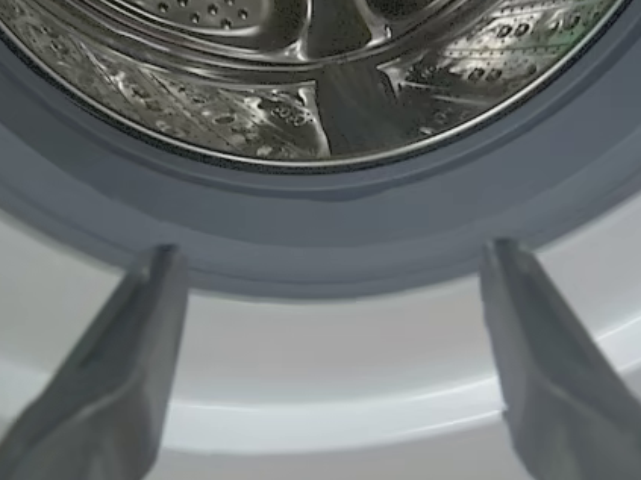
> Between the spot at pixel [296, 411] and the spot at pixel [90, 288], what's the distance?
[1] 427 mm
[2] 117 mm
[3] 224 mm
2
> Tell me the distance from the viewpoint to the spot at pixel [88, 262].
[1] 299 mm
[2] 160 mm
1
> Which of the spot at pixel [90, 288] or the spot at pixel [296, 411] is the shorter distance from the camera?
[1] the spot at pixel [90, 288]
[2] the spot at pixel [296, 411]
1
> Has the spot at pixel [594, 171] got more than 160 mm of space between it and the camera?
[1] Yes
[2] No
1
